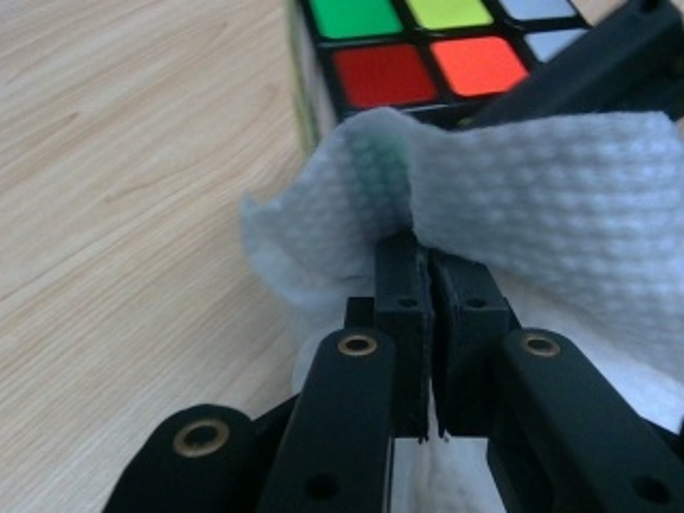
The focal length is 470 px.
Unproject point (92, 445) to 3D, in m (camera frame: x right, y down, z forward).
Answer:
(-0.076, 0.058, 0.148)

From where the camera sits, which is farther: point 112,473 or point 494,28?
point 112,473

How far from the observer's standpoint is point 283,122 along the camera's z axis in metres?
0.226

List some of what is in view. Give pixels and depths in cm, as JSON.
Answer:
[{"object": "white wipe", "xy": [567, 214], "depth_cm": 7.4}]

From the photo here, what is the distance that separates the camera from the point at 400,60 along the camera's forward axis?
80 millimetres

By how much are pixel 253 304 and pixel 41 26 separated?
229mm

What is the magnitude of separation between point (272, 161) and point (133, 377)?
105mm

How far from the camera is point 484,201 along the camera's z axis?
72 millimetres

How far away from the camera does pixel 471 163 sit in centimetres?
6.9

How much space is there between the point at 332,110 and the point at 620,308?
0.197 ft

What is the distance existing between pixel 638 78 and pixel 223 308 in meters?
0.146

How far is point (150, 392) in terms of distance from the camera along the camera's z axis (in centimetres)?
15.7

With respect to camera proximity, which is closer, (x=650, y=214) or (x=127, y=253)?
(x=650, y=214)

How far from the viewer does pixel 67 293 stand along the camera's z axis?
17.9cm

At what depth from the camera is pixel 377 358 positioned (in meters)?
0.064

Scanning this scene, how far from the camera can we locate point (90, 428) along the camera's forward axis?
15.1 cm

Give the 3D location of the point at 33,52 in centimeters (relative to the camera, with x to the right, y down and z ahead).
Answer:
(-16.6, -11.1, 26.4)

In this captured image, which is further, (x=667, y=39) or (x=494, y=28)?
(x=494, y=28)
